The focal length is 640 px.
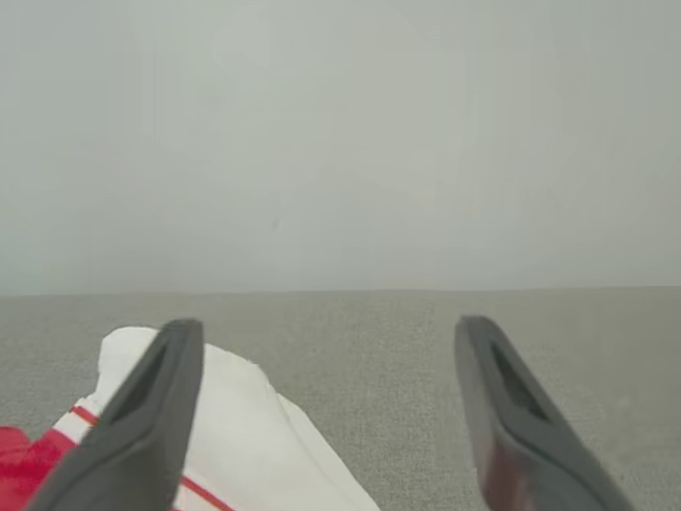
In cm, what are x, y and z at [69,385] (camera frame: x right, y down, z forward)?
(-15.8, 7.6, 37.3)

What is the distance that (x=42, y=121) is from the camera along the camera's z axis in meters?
0.586

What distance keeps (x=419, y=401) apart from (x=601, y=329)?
14.9 cm

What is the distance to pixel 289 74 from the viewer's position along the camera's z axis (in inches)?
21.50

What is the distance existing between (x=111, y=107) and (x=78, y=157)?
0.063 m

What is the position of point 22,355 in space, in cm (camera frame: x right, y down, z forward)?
(-19.9, 6.3, 40.1)

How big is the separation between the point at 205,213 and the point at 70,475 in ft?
1.813

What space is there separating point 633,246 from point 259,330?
36.6 cm

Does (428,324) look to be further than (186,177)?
No

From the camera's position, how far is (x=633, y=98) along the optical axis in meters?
0.526

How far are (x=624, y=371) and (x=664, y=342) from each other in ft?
0.161

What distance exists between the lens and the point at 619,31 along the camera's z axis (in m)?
0.504

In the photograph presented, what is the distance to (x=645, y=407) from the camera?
34.2cm

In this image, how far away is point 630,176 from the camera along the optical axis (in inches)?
21.87

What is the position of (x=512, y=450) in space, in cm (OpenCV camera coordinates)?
(2.2, 2.5, 8.0)

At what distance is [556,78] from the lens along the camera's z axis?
0.525 metres

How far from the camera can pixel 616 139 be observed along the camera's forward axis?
54.3 centimetres

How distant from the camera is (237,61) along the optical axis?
545mm

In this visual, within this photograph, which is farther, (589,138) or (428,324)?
(589,138)

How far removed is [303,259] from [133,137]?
0.194 metres
